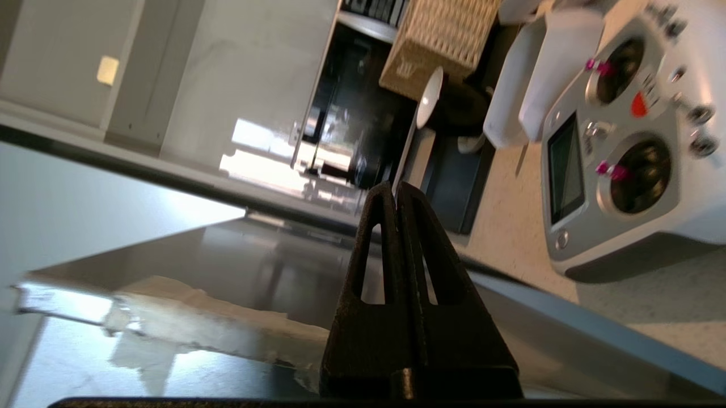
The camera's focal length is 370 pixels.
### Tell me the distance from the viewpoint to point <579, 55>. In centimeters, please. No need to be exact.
Around 39cm

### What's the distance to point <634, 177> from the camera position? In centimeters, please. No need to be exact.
Around 23cm

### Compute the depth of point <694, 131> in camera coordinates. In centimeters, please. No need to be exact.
Around 20cm

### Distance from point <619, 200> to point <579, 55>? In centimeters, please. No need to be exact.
Around 22cm

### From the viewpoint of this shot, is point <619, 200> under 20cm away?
No

